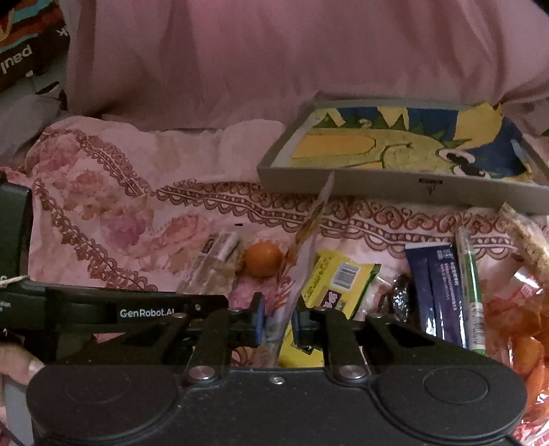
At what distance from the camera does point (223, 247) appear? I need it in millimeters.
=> It's 235 mm away.
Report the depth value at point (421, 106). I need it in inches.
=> Roughly 13.8 in from the viewpoint.
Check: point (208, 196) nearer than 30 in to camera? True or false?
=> True.
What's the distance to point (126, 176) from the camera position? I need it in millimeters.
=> Looks like 418 mm.
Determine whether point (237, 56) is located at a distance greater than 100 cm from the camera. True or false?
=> False.
